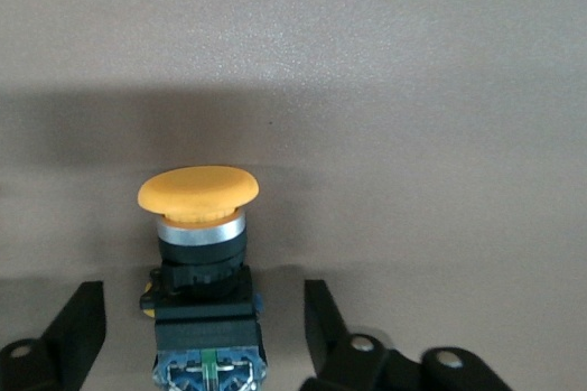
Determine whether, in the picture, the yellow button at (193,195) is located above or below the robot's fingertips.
Above
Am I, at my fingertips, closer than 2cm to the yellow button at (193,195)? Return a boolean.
False
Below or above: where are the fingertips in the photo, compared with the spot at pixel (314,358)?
Above
